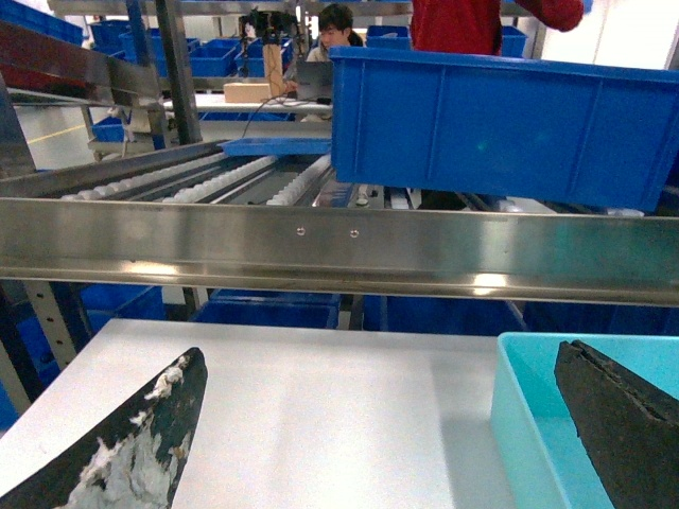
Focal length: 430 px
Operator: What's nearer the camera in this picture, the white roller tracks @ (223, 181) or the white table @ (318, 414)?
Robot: The white table, by the look of it.
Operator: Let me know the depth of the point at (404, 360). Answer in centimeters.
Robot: Somewhere near 51.6 cm.
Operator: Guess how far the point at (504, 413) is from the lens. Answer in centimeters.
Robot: About 38.1 cm.
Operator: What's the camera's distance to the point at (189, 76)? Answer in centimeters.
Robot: The depth is 109.7 cm.
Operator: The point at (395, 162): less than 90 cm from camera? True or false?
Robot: true
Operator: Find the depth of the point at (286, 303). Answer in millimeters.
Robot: Roughly 1083 mm from the viewpoint.
